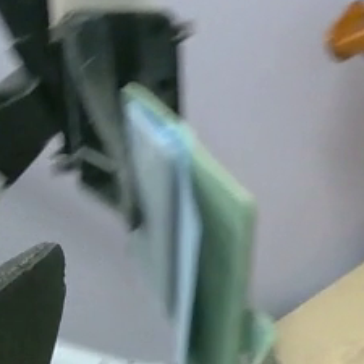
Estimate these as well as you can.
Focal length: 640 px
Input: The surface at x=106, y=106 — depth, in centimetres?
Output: Its depth is about 34.2 cm.
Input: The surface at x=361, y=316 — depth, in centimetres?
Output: Its depth is about 76.6 cm.
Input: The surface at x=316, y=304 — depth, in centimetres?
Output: Its depth is about 84.8 cm.
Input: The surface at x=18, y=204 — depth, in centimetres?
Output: Its depth is about 84.0 cm.
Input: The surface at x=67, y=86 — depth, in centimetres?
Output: Its depth is about 37.4 cm.
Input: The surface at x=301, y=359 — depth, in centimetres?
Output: Its depth is about 77.3 cm.
